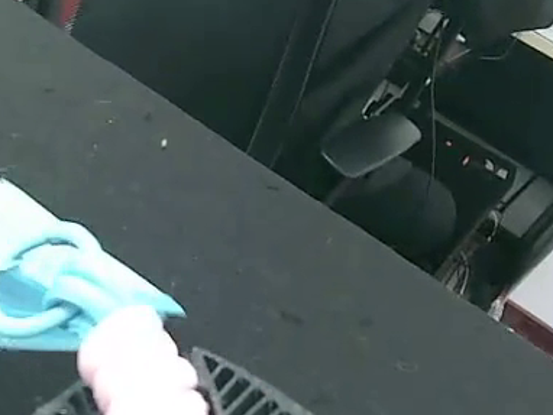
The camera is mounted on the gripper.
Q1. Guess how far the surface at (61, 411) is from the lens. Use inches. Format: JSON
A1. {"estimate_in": 4.0}

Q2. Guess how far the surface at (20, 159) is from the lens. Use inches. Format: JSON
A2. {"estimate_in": 14.9}

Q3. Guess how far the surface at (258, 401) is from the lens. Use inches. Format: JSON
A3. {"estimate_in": 4.4}

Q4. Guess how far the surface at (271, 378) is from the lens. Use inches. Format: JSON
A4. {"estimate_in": 13.1}

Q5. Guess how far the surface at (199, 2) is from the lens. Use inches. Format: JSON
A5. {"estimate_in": 31.3}

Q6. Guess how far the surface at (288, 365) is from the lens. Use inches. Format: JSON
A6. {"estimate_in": 13.5}

